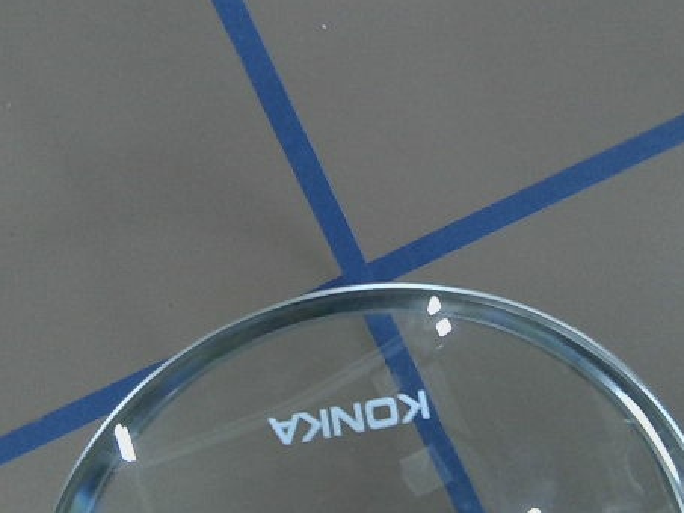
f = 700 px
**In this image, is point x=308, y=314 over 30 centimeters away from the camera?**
No

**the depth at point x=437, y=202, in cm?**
Roughly 26.7 centimeters

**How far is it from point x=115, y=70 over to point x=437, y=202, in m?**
Roughly 0.128 meters

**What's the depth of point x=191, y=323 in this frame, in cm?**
Roughly 26.9 centimeters

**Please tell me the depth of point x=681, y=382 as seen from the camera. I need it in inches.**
Roughly 10.9 inches

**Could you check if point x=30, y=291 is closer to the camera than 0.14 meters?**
No

